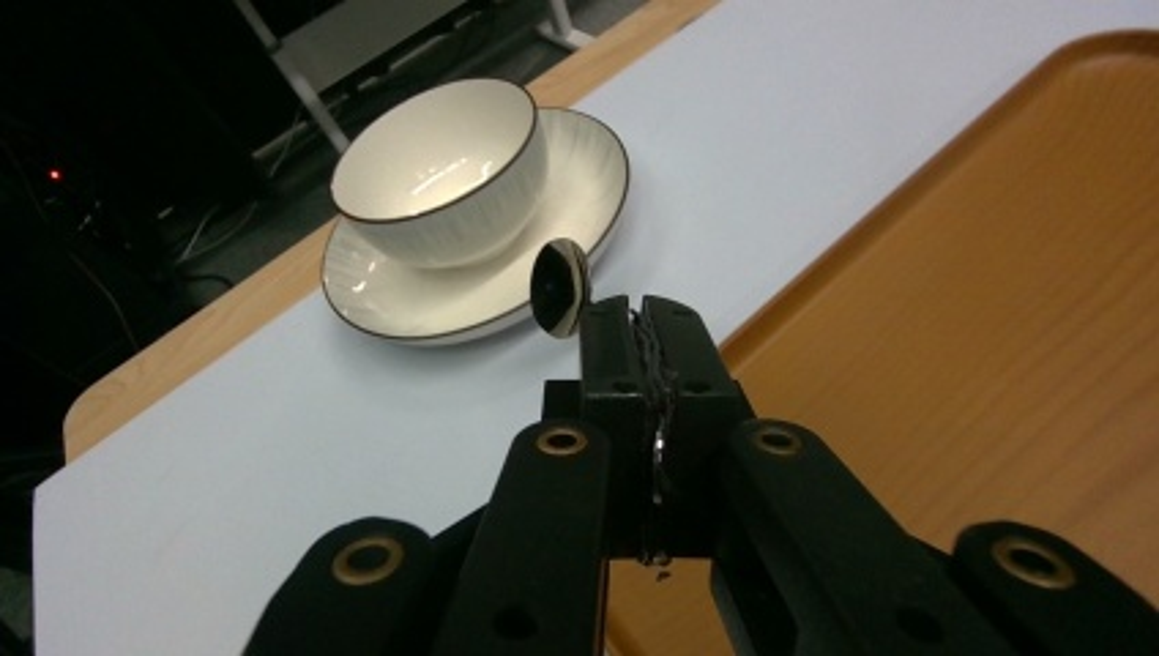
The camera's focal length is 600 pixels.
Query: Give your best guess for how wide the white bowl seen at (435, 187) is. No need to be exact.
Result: 98 millimeters
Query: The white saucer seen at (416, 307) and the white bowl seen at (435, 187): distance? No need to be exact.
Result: 77 millimeters
